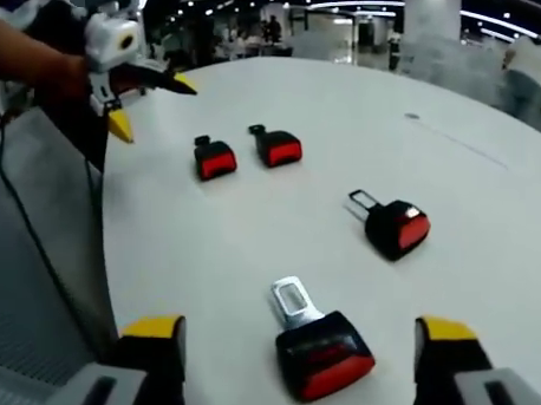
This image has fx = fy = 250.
the surface at [273, 69] depth value	43.0 inches
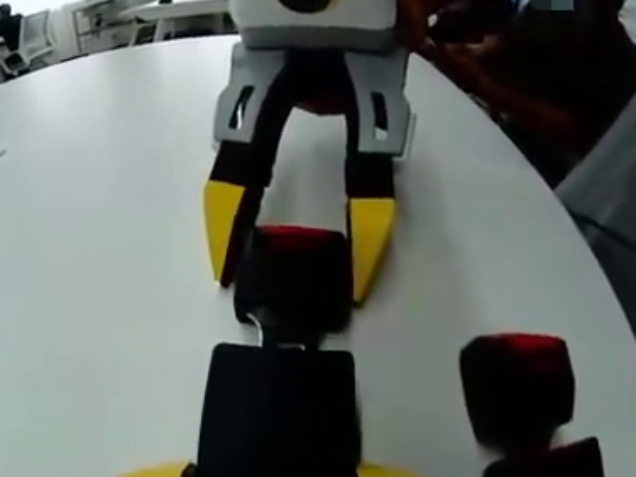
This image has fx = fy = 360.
the surface at [393, 63] depth value	6.6 inches
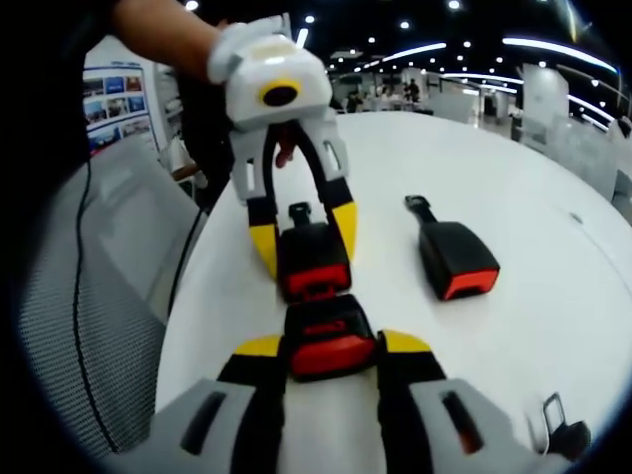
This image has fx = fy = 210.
the surface at [476, 196] depth value	9.4 inches
